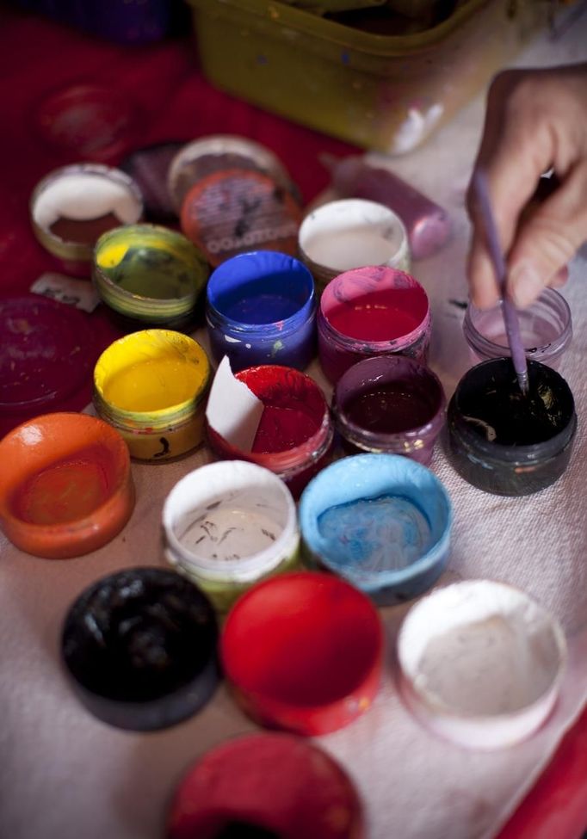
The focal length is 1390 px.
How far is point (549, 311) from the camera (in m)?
0.42
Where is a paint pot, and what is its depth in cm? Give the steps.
Position in the image: (481, 663)
Edge pixels: (412, 606), (545, 718)
Apparent size = sqrt((545 - 412)^2 + (718 - 606)^2) = 174 px
True size ≈ 4.3 cm
Distance = focal length * true size / apparent size = 1390 * 4.3 / 174 = 34.4 cm
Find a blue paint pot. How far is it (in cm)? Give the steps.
Position in the image: (379, 525)
Edge pixels: (308, 484), (444, 564)
Apparent size = sqrt((444 - 308)^2 + (564 - 484)^2) = 158 px
True size ≈ 4.2 cm
Distance = focal length * true size / apparent size = 1390 * 4.2 / 158 = 36.9 cm
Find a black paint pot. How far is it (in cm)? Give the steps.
Position in the image: (142, 649)
Edge pixels: (128, 570), (156, 728)
Apparent size = sqrt((156 - 128)^2 + (728 - 570)^2) = 160 px
True size ≈ 4.0 cm
Distance = focal length * true size / apparent size = 1390 * 4.0 / 160 = 34.8 cm
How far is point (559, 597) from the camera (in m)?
0.36
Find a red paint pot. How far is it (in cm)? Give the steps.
Position in the image: (303, 651)
Edge pixels: (234, 605), (372, 700)
Apparent size = sqrt((372 - 234)^2 + (700 - 605)^2) = 168 px
True size ≈ 4.1 cm
Distance = focal length * true size / apparent size = 1390 * 4.1 / 168 = 33.9 cm
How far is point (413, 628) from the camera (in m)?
0.34
